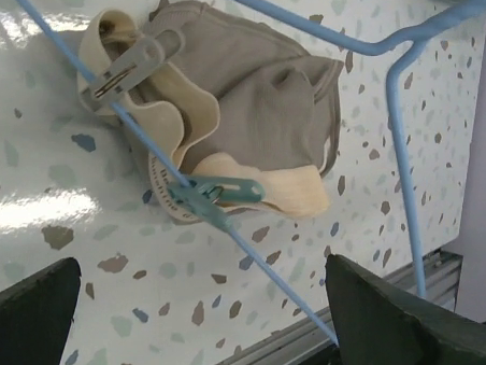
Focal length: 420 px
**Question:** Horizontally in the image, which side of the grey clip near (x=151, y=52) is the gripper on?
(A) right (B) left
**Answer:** (A) right

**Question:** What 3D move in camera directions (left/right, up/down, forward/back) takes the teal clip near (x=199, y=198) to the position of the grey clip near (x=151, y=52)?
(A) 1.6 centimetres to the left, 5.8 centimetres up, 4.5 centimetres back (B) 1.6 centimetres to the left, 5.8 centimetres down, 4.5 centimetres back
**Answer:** (A) 1.6 centimetres to the left, 5.8 centimetres up, 4.5 centimetres back

